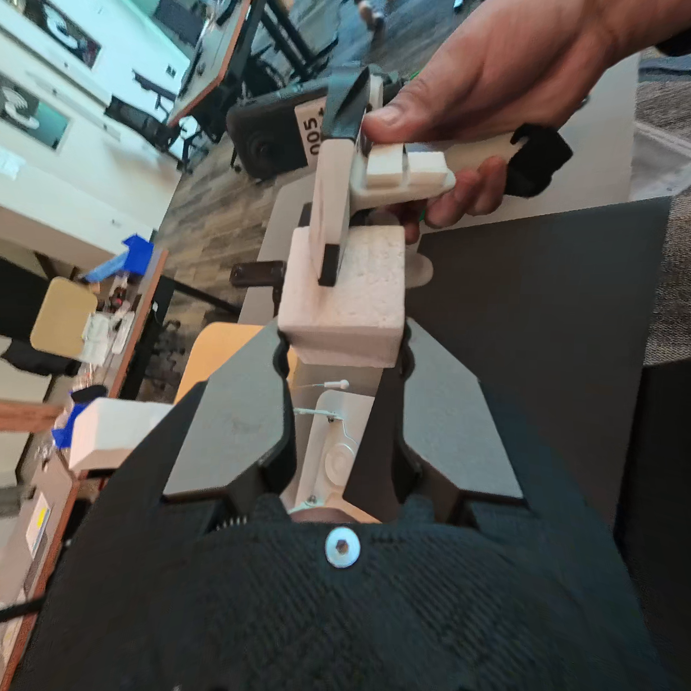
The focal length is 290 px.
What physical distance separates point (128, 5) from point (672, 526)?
6.383m

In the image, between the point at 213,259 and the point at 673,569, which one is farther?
the point at 213,259

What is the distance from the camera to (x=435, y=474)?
65mm

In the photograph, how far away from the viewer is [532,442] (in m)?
0.073

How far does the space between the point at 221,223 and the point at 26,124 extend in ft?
8.133

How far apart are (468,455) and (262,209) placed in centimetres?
283.6

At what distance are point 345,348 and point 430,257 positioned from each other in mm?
397

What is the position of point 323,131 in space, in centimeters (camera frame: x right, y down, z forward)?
(-0.9, -9.1, 12.3)

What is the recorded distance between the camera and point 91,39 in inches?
137.01

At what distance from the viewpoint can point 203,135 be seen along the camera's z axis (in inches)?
165.36

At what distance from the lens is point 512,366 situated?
0.351 metres

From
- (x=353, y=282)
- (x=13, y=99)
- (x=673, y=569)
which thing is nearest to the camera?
(x=353, y=282)

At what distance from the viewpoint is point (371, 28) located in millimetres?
2253

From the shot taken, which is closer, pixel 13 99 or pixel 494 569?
pixel 494 569

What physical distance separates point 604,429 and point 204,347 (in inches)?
20.42

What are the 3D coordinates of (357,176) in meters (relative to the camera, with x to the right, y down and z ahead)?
(0.005, -0.073, 0.126)

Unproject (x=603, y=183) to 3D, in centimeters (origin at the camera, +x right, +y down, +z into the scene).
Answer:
(32.4, -20.4, 36.4)

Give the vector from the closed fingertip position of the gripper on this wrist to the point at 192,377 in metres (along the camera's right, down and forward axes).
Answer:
(-0.241, 0.065, 0.305)

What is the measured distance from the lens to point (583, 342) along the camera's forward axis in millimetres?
313

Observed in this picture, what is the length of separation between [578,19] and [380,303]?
169mm

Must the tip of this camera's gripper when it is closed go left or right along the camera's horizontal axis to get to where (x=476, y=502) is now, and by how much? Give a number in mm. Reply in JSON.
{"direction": "right", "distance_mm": 28}

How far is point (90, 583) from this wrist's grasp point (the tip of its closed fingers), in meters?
0.125

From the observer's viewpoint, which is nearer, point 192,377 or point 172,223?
point 192,377

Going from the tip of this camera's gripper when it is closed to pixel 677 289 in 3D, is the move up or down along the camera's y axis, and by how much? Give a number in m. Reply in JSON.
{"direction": "up", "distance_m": 0.153}

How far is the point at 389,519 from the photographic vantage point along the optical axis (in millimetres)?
389

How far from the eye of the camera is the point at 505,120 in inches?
6.36

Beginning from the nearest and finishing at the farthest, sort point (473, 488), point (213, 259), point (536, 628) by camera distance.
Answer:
point (536, 628) < point (473, 488) < point (213, 259)
